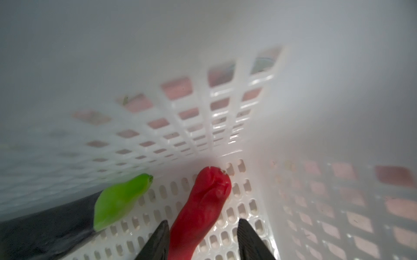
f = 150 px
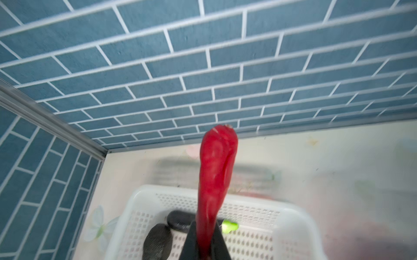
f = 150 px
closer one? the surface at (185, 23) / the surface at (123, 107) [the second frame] the surface at (185, 23)
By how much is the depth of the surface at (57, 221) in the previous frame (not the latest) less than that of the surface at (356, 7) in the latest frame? 126 mm
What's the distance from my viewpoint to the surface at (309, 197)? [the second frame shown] 342 mm
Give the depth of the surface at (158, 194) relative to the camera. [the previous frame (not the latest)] 124 mm
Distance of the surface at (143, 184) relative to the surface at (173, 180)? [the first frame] 26 mm
